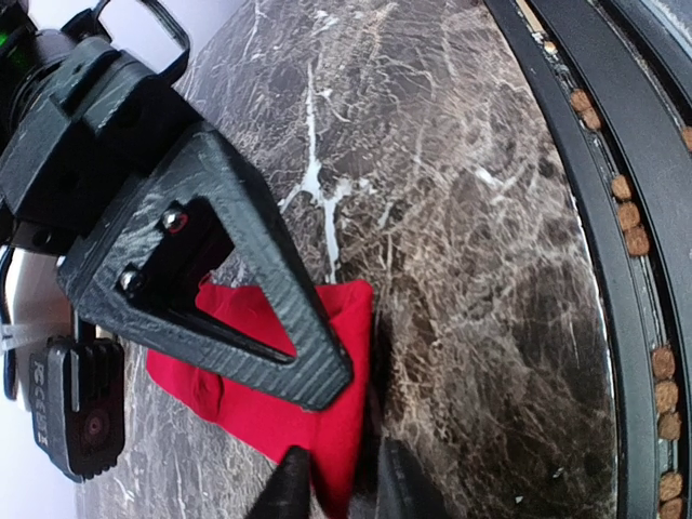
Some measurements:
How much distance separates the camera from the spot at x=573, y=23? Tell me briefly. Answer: 0.102 metres or so.
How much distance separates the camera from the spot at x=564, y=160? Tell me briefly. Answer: 0.098 metres or so.
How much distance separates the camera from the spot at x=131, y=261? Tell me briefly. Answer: 0.089 metres or so.
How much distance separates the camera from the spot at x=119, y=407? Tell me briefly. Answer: 0.121 metres or so.
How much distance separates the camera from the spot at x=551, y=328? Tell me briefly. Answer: 0.089 metres or so.
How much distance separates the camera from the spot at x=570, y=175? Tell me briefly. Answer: 0.096 metres or so.
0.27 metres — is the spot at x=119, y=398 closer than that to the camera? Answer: yes
